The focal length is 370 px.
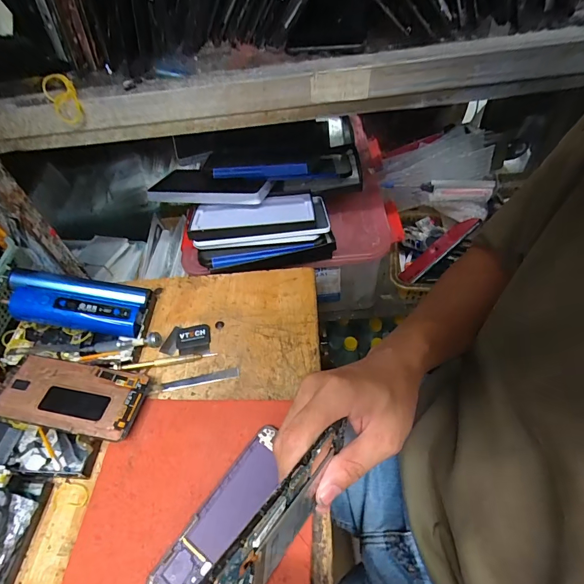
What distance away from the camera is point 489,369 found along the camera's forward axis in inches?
13.53

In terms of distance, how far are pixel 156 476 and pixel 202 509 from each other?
0.057 m

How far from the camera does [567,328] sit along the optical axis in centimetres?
26.0

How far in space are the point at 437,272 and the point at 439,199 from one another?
0.425ft

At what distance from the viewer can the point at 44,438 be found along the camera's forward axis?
366mm

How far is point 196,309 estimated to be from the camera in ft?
1.515

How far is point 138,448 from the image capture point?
352 millimetres

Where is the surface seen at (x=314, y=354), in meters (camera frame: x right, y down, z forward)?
(0.025, 0.069, 0.406)

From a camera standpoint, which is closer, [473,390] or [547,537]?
[547,537]

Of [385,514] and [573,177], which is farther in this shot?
[385,514]

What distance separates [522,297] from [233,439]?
0.285m

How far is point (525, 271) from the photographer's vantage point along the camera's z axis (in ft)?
1.015

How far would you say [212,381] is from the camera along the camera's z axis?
39.7cm

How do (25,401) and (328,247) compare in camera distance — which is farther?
(328,247)

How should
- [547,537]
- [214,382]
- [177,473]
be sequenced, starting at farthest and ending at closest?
1. [214,382]
2. [177,473]
3. [547,537]

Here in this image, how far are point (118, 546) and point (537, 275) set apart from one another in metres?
0.409

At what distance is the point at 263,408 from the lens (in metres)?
0.367

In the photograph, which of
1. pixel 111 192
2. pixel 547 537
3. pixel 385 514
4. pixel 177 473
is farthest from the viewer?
pixel 111 192

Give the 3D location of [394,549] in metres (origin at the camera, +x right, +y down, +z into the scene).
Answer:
(0.118, 0.296, 0.416)

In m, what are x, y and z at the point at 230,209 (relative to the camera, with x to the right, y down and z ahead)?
(-0.088, -0.115, 0.533)

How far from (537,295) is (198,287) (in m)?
0.367

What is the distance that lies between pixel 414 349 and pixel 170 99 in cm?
29.6

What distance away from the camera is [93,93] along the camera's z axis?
0.329 meters
